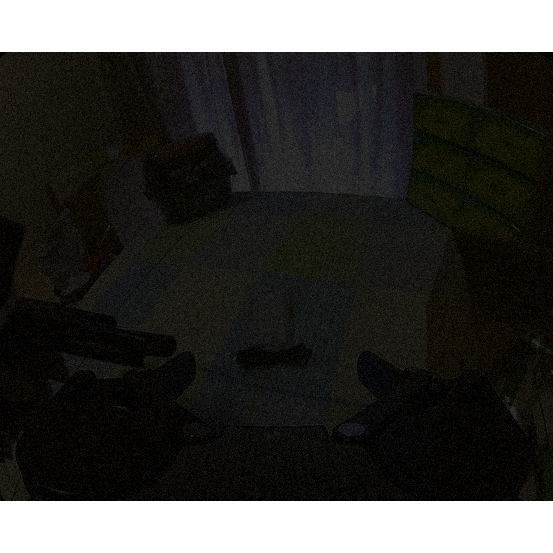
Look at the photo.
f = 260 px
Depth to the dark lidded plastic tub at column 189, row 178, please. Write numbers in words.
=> five hundred six millimetres
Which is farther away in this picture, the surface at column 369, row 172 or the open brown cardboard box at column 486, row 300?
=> the surface at column 369, row 172
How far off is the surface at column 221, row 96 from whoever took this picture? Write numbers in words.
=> one thousand one hundred forty-nine millimetres
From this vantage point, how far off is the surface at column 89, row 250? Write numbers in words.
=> one thousand twenty-five millimetres
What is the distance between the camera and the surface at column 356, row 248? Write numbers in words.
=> four hundred twenty-three millimetres
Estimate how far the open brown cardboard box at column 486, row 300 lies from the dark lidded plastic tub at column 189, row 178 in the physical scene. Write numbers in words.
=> five hundred sixty-two millimetres
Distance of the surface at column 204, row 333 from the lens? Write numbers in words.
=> three hundred forty millimetres
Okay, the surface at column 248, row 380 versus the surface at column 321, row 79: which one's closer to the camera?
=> the surface at column 248, row 380
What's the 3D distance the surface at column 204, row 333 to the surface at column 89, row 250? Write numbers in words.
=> one thousand sixty-four millimetres
